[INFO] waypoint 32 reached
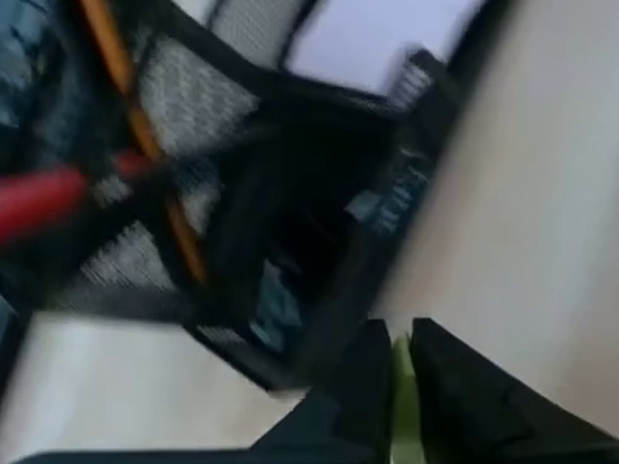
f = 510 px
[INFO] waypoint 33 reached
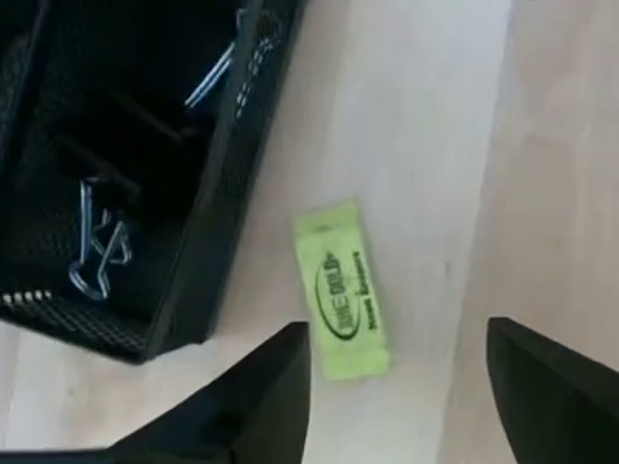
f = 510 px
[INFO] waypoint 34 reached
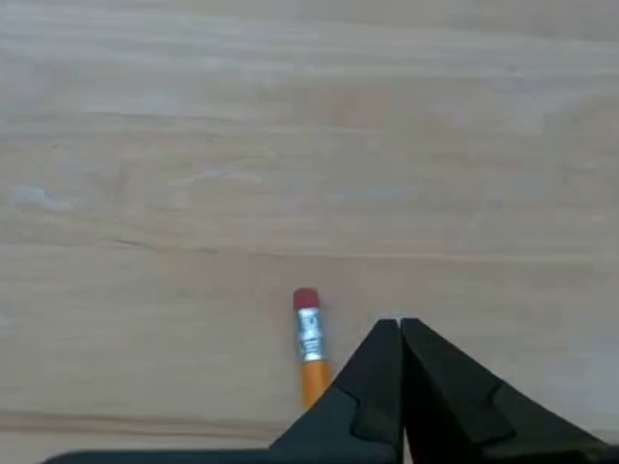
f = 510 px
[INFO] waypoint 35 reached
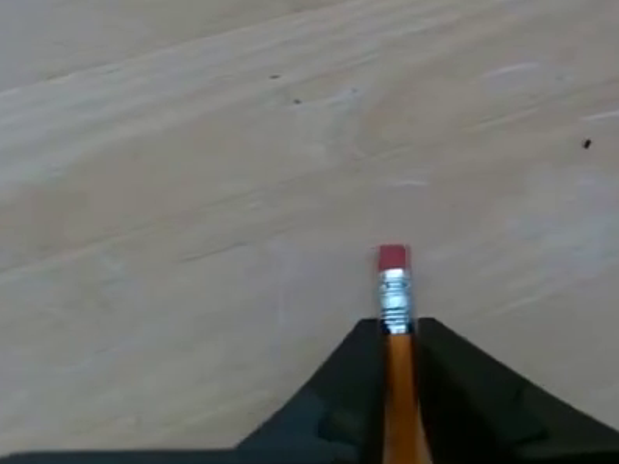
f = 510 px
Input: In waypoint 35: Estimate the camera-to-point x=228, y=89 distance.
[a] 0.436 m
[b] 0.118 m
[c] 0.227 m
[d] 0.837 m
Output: b
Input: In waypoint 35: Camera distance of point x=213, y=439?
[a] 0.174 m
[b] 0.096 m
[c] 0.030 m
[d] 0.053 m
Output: b
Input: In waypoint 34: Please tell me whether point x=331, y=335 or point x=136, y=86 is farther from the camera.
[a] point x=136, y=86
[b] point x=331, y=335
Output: a
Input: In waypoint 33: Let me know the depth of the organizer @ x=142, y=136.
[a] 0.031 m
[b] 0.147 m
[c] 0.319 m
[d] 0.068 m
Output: b
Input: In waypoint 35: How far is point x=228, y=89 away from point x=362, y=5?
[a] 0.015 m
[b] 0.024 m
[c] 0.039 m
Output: c
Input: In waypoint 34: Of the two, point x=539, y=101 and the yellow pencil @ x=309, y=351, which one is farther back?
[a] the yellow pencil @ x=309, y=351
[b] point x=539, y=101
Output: b
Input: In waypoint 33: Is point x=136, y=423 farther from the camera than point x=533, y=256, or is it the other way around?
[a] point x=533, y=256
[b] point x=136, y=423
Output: b
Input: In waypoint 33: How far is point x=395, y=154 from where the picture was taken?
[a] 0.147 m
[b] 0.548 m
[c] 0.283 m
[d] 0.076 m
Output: a
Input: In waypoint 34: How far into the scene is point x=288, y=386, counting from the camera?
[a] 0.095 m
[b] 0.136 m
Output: b
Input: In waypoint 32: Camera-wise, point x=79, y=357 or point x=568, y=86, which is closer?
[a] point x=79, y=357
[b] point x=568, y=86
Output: b
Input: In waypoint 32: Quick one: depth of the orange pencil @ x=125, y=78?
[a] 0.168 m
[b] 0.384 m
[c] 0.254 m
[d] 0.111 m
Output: a
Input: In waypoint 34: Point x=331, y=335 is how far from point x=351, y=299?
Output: 0.012 m
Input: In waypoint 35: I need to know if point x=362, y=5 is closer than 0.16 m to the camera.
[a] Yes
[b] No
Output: a
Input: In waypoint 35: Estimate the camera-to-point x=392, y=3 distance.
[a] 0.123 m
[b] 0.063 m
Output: a
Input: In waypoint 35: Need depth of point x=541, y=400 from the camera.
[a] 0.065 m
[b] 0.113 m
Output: a
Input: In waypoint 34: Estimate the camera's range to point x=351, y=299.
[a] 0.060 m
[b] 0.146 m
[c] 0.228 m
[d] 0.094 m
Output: b
